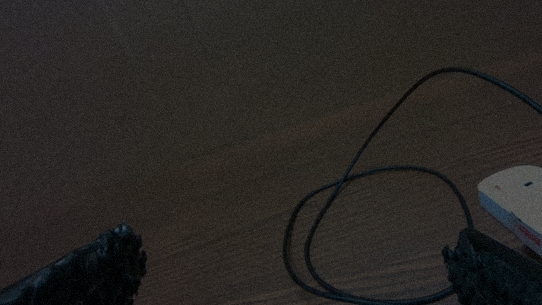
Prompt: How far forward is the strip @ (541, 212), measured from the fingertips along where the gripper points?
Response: roughly 0.11 metres

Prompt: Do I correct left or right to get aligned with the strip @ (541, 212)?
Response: right

